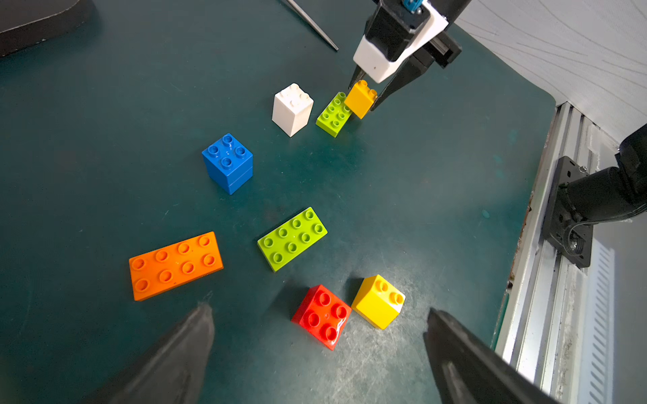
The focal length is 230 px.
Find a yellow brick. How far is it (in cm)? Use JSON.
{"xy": [378, 302], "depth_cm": 19.4}
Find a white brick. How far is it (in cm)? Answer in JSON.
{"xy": [293, 103], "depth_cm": 24.3}
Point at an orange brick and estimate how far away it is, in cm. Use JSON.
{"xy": [180, 263], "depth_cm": 18.5}
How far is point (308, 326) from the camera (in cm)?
16.3
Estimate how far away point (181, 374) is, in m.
0.075
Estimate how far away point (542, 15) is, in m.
0.457
